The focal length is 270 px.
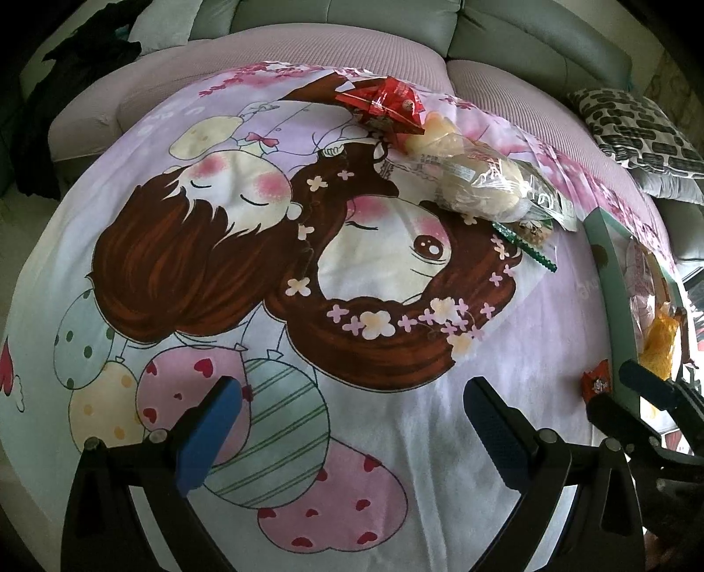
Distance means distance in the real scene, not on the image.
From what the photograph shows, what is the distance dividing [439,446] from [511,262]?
0.431 ft

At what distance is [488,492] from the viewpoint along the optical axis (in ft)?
0.341

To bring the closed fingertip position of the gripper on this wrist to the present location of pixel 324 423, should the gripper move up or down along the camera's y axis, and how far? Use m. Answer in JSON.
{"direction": "down", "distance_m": 0.019}

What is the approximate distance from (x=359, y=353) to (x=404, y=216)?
0.094 metres

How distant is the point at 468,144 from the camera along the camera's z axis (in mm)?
137

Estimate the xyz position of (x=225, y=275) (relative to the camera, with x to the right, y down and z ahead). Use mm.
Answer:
(-67, -15, 133)

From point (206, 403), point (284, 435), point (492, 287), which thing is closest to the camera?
point (206, 403)

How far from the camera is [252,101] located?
19.9 centimetres

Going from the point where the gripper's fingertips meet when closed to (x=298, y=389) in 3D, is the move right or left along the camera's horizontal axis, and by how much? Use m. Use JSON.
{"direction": "left", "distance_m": 0.024}

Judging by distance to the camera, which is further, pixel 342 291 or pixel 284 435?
pixel 342 291

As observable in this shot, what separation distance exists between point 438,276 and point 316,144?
13.1 cm

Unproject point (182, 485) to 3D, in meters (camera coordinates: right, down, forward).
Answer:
(-0.047, 0.051, 0.052)

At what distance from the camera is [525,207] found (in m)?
0.134

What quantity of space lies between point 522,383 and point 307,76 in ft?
1.230

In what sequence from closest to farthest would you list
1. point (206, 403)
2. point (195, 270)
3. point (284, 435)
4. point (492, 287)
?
point (206, 403)
point (284, 435)
point (195, 270)
point (492, 287)

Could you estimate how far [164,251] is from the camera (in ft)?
0.426

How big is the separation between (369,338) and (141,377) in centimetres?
12.0

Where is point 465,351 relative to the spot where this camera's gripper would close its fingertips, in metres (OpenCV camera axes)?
(0.062, -0.009, 0.004)

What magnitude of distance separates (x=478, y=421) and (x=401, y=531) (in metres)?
0.066

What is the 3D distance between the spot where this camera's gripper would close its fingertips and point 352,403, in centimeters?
1.7

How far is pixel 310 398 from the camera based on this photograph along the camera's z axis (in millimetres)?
116

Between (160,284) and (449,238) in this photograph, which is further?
(449,238)

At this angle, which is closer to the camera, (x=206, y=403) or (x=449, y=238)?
(x=206, y=403)

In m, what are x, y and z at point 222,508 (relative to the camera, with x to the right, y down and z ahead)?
(-0.059, 0.094, 0.087)

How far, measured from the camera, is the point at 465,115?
247mm

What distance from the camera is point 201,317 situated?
0.122 meters

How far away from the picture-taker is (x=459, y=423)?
11.9cm
